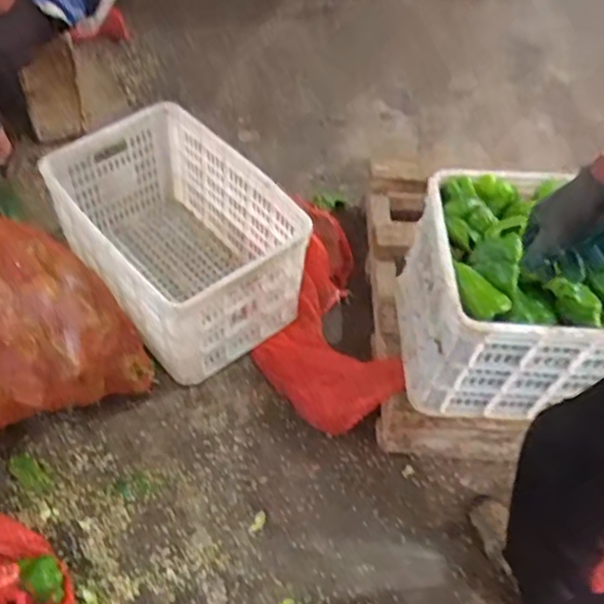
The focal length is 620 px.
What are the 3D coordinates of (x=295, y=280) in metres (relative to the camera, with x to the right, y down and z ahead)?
(-0.017, -0.043, 1.326)

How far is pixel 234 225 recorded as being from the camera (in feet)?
4.825

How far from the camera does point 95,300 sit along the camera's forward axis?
3.918 feet

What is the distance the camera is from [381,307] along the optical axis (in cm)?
133.3

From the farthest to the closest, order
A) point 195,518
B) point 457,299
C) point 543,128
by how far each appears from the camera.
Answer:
1. point 543,128
2. point 195,518
3. point 457,299

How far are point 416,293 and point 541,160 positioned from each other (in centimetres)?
91.3

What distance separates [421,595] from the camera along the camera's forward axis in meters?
1.097

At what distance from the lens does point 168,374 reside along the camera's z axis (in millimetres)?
1303

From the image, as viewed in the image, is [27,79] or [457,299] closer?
[457,299]

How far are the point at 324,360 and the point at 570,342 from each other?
1.594 feet

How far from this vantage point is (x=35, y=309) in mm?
1111

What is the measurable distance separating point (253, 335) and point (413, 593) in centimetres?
62.6

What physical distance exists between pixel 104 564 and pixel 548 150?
160.0 cm

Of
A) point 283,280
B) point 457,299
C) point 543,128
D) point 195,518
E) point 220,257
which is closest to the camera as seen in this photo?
point 457,299

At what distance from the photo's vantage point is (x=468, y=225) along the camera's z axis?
1.088 m

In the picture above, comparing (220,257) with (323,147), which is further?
(323,147)

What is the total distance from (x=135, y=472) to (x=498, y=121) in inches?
54.37

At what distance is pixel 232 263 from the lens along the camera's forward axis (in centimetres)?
150.6

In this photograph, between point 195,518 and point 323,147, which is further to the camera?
point 323,147

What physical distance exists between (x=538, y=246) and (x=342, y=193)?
97.8cm

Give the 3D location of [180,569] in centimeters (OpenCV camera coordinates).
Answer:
(-21.9, 48.2, 106.7)

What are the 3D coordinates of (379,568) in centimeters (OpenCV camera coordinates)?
(14.4, 49.5, 112.8)

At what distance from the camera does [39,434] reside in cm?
120.8
